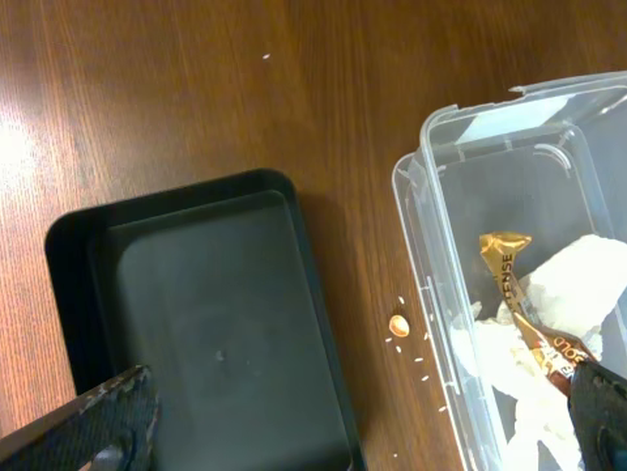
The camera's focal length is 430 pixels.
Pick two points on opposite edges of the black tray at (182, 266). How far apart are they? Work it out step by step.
True size ≈ 19.1 cm
Opposite edges: (72, 373), (325, 315)
Size in the image = √((325 − 72)² + (373 − 315)²) = 260 px
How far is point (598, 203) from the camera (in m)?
0.398
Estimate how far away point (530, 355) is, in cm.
34.9
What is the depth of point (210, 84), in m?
0.373
